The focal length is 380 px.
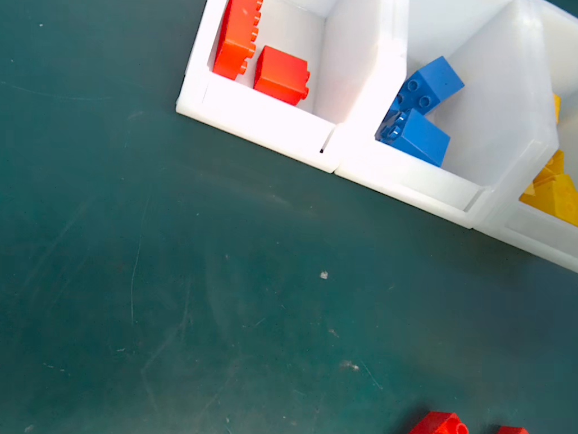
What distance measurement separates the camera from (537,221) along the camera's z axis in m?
0.339

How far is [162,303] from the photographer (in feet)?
0.722

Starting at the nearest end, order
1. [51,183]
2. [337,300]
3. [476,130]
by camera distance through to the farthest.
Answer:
[51,183]
[337,300]
[476,130]

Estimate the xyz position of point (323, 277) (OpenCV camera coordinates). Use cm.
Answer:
(2.1, 4.0, 28.1)

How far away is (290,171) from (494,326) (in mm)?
193

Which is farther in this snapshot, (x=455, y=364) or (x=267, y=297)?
(x=455, y=364)

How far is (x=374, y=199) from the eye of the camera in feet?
1.068

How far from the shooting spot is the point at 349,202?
0.313 m

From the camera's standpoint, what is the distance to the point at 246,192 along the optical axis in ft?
0.896

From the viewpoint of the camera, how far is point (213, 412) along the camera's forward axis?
216 mm

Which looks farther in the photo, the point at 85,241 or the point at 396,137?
the point at 396,137

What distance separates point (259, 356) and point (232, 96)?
15.9 cm

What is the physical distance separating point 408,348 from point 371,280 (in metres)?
0.050

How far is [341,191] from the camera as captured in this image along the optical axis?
0.313 meters

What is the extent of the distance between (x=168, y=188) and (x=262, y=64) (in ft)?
0.391

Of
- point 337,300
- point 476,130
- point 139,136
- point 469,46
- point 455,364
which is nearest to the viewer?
point 139,136

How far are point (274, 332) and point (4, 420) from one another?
16.2 cm

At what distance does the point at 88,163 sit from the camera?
224 millimetres

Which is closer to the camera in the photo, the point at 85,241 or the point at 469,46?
the point at 85,241

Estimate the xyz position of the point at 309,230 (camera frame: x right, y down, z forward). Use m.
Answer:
(0.012, 0.010, 0.288)

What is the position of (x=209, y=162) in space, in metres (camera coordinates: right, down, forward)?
(-0.058, -0.036, 0.267)

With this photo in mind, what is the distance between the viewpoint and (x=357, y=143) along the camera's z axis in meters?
0.280

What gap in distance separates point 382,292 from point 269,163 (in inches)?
4.73
